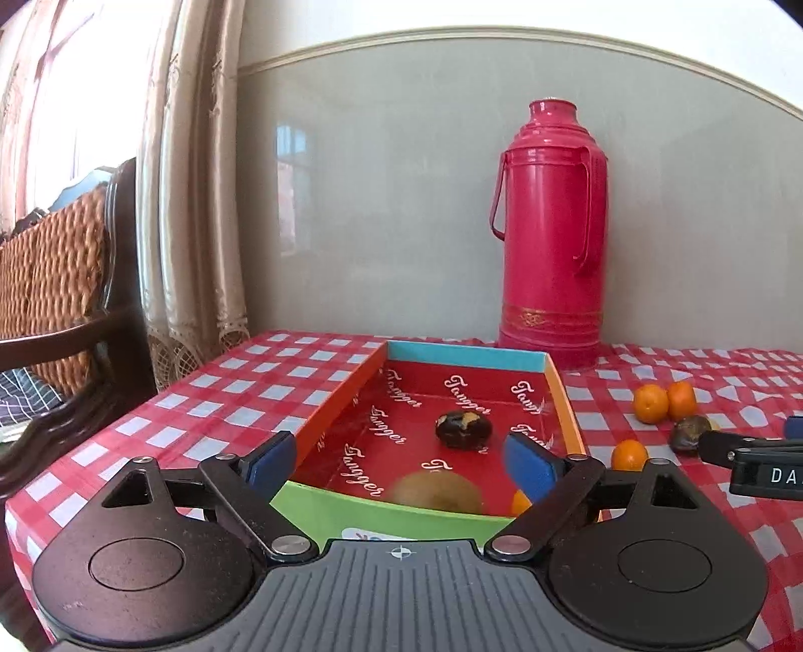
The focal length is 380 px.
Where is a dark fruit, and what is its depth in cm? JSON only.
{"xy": [464, 431], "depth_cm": 25.3}
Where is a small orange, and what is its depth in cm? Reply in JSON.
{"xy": [651, 401], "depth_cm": 27.8}
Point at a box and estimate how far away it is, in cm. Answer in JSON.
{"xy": [372, 433], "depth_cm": 29.2}
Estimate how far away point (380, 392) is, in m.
0.34
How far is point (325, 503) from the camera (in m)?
0.15
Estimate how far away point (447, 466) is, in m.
0.25
